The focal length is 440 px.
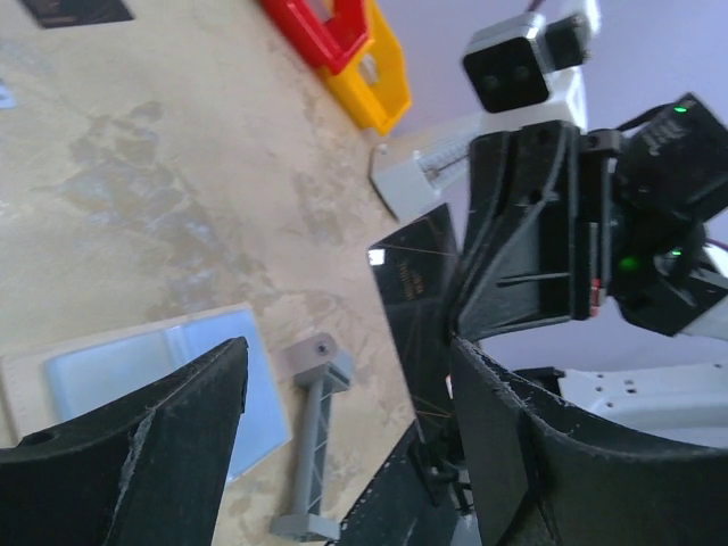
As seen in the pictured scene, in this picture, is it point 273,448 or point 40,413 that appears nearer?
point 40,413

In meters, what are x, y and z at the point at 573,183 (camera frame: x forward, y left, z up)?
(0.216, -0.099, 0.046)

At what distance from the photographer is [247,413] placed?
0.919 feet

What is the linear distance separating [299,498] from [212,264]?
0.17 meters

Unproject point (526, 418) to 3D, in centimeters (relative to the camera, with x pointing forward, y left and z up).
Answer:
(8.3, -2.9, -2.7)

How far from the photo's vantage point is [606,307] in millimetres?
718

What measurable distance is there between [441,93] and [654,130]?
1.787 ft

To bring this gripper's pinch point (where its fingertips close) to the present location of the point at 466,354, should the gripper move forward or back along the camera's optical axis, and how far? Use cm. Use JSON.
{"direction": "back", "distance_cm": 2.1}

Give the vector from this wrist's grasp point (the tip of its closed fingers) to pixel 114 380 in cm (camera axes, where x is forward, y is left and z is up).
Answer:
(6.8, 11.8, -2.7)

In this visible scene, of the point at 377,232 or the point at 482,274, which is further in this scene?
the point at 377,232

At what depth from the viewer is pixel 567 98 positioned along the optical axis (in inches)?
9.09

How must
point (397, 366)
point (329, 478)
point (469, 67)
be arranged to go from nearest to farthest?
point (469, 67), point (329, 478), point (397, 366)

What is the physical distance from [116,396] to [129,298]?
5.5cm

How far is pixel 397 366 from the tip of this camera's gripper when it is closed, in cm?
37.1

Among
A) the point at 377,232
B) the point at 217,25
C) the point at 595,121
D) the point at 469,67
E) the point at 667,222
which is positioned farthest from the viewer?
the point at 595,121

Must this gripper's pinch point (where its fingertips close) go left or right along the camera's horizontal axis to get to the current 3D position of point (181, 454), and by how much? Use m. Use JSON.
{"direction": "left", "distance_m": 0.033}

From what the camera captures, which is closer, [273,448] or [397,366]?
[273,448]

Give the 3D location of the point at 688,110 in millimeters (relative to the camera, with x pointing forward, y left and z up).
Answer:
(247, -179, 94)

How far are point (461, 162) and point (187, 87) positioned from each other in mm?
379

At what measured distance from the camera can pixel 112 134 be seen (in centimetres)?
26.9

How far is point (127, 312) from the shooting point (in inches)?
9.49

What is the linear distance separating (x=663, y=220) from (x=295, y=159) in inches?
13.03

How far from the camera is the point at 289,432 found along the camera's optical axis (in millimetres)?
311

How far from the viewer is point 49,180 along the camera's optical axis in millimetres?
226

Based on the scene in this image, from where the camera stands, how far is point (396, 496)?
411mm

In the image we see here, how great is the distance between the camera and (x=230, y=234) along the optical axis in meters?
0.33

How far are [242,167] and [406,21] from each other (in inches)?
21.37
